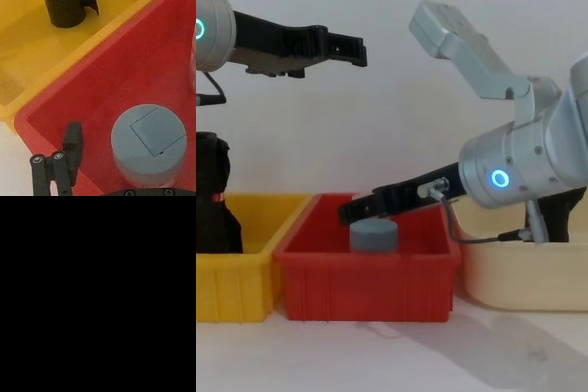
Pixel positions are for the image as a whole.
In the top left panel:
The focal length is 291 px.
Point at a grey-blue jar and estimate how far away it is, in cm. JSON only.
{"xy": [149, 155], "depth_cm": 17.9}
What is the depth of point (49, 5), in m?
0.347
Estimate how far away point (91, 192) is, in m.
0.184
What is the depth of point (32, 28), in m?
0.373
